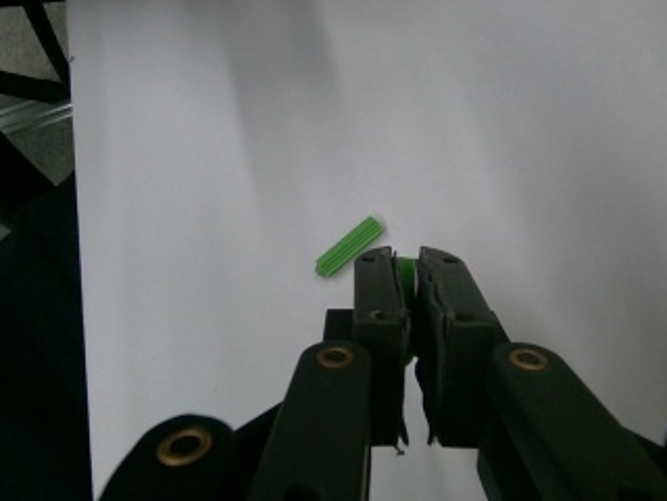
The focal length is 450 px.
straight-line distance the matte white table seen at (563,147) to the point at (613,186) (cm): 2.0
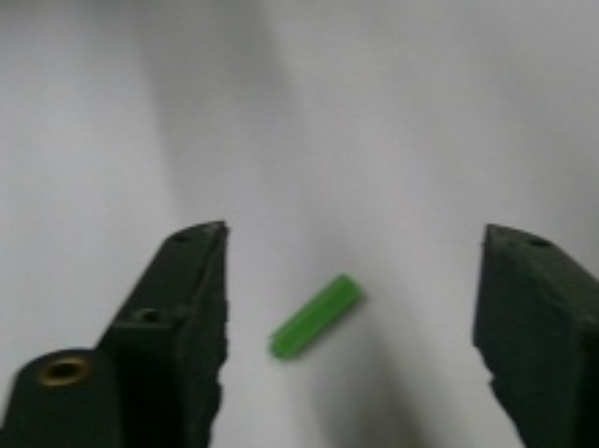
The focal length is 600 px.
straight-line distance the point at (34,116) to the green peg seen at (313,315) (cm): 11.5
